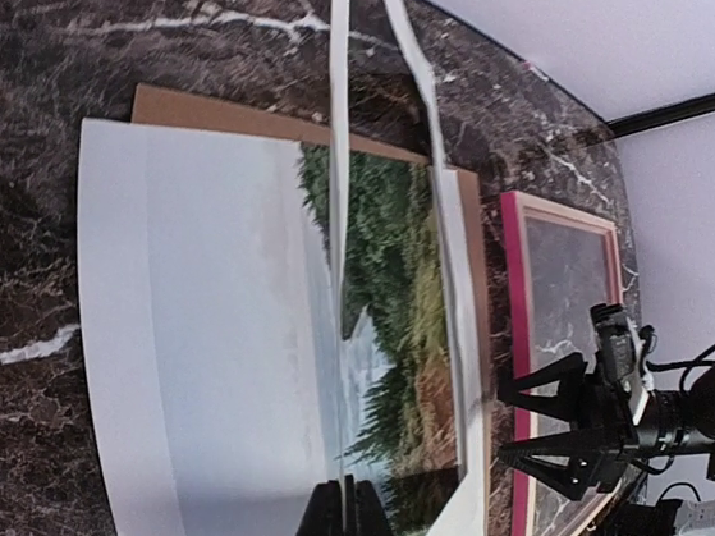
Tell me the distance from the viewpoint to the surface at (352, 74). Report lengths in inches. Tell me briefly.
Around 12.5 in.
Ranking the surface at (211, 279) and the surface at (393, 78) by distance from the camera, which comes out farther? Tell me briefly.
It would be the surface at (393, 78).
How far off is the surface at (392, 420) from whoever took this picture (inches)? Tell me briefly.
The surface at (392, 420) sits about 11.7 in away.
farther from camera: the surface at (51, 143) than the surface at (251, 499)? Return a boolean.
False
